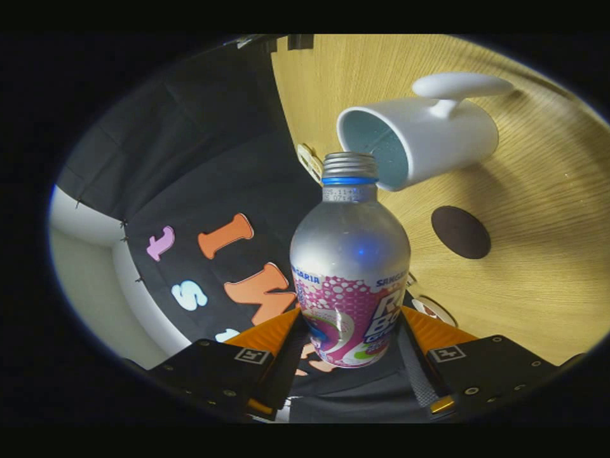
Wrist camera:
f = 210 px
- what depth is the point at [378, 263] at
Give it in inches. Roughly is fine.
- Roughly 3 in.
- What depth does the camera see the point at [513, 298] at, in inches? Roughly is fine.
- It's about 4 in away.
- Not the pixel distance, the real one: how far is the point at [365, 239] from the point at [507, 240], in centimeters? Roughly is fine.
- 14 cm
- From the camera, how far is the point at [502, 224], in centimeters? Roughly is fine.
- Around 11 cm.
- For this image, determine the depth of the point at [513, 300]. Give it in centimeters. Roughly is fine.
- Depth: 11 cm.
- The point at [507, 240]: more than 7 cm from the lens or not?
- yes
